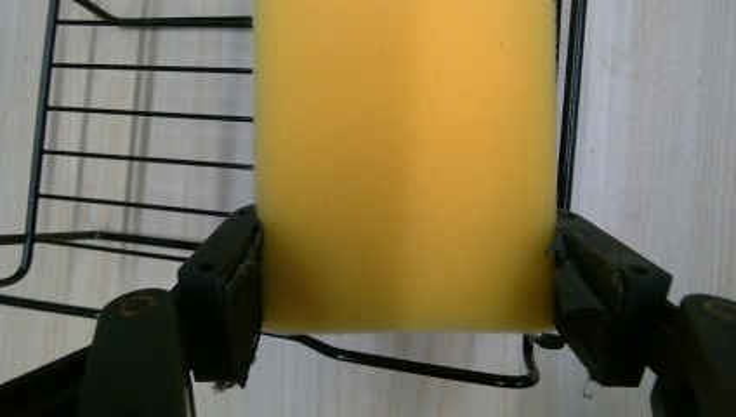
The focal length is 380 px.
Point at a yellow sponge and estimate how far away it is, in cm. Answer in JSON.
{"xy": [405, 84], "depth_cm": 8.3}
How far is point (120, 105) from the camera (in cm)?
18.8
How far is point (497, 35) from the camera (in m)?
0.082
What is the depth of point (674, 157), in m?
0.146
